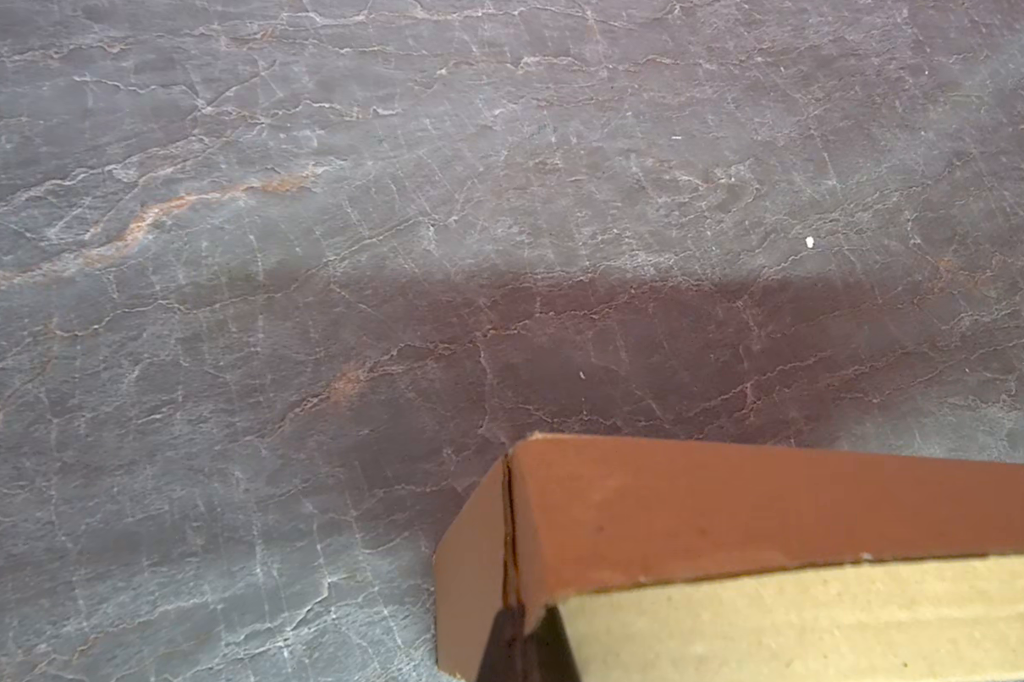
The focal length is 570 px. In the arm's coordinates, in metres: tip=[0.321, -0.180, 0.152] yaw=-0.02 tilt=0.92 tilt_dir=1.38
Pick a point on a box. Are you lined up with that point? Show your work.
Box: at (744, 574)
Spot straight below the gripper: (434, 618)
Offset right in the image ≈ 0.037 m
Offset up in the image ≈ 0.009 m
Image right, in the arm's axes = (cos(yaw), sin(yaw)) = (cos(-0.02), sin(-0.02)) = (1.000, -0.020)
Image up, in the arm's axes = (-sin(yaw), cos(yaw)) = (0.020, 1.000)
Move = offset right × image right + offset up × image up = 0.037 × (1.000, -0.020) + 0.009 × (0.020, 1.000) = (0.037, 0.008) m
New position = tip + move = (0.321, -0.180) + (0.037, 0.008) = (0.358, -0.172) m
Distance to move = √(0.037² + 0.008²) = 0.038 m
Lined up (within 0.02 m)? 0.038 ≥ 0.02, so no
